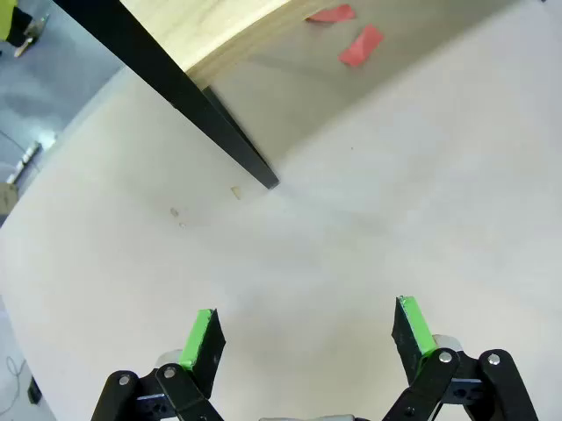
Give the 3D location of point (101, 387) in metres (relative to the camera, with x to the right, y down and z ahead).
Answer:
(-0.192, 0.180, 0.262)

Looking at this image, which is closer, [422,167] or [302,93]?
[422,167]

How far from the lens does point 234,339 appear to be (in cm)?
24.3

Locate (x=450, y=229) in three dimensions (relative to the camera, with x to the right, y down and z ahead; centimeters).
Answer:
(12.7, 1.0, 22.2)

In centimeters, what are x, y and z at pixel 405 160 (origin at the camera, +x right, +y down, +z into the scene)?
(9.4, -4.3, 23.5)

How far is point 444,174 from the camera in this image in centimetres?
22.8

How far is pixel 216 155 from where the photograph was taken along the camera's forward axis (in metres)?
0.27

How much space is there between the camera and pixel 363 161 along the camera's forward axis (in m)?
0.24

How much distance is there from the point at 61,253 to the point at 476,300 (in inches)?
15.85

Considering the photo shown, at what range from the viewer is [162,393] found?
0.289ft

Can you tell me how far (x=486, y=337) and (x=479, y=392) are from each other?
0.549ft

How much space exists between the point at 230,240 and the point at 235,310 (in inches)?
2.23

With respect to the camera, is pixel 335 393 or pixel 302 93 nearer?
pixel 335 393

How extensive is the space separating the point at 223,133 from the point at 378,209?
0.14 meters

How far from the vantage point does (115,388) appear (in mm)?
83

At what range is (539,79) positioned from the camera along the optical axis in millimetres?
217

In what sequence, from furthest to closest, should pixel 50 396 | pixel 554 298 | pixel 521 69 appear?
pixel 50 396
pixel 521 69
pixel 554 298

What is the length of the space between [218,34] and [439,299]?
0.736 ft

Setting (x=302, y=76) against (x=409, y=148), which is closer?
(x=409, y=148)

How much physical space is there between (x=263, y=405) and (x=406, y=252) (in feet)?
0.55

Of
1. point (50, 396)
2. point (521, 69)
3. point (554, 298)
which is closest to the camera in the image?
point (554, 298)

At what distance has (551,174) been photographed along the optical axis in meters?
0.21

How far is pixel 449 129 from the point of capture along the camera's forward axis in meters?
0.23
